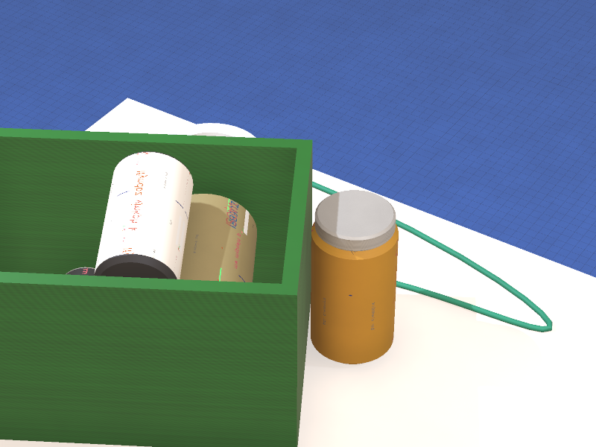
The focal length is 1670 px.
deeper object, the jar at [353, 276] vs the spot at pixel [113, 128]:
The spot at pixel [113, 128].
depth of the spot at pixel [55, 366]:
1.3 metres.
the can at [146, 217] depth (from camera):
1.3 metres.
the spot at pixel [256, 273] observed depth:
1.5 metres.
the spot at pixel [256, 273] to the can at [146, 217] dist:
0.2 metres.
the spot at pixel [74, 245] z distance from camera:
1.5 metres.
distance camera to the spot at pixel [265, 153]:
1.4 metres.
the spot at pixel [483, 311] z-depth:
1.5 metres.
